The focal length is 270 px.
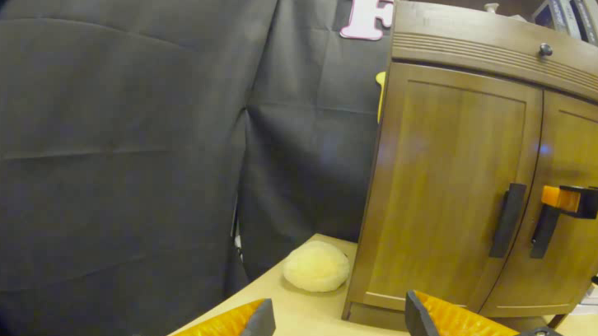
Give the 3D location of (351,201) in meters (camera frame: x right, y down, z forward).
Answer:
(0.224, 0.165, 1.114)

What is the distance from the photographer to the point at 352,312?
549 millimetres

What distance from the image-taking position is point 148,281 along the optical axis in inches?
31.80

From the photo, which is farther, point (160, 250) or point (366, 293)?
point (160, 250)

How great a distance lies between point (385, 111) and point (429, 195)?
0.599 ft

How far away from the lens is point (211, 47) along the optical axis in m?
0.882

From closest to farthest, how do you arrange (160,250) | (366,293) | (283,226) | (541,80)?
(541,80) → (366,293) → (160,250) → (283,226)

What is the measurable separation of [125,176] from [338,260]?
2.380ft

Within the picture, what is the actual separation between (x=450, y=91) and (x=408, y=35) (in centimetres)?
13.7

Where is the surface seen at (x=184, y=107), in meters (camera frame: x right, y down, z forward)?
(-0.416, -0.241, 0.858)

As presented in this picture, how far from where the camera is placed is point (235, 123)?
1106mm

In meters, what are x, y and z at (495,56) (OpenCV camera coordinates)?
(0.339, -0.230, 0.330)

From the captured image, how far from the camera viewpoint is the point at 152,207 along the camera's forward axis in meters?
0.814

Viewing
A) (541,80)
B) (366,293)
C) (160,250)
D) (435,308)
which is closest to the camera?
(435,308)

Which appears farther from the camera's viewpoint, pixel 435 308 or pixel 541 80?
pixel 541 80

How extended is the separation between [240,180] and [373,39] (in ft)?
3.194

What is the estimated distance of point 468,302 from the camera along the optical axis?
405 millimetres

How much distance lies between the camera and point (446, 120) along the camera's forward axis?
0.382 m

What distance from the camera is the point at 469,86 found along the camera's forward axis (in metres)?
0.357

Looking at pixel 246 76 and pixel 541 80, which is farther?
pixel 246 76

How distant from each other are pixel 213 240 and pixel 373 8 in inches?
55.94

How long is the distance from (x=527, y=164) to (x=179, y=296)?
127.3 centimetres

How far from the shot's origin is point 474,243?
39.1cm
